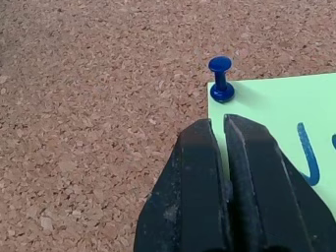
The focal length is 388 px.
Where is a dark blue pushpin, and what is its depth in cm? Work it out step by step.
Location: (221, 78)
Endpoints: (219, 56), (223, 102)
Apparent size = sqrt((223 - 219)^2 + (102 - 56)^2) = 46 px
True size ≈ 1.5 cm
Depth = focal length * true size / apparent size = 388 * 1.5 / 46 = 12.7 cm
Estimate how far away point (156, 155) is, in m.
0.112
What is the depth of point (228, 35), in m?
0.143
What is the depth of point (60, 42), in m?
0.156
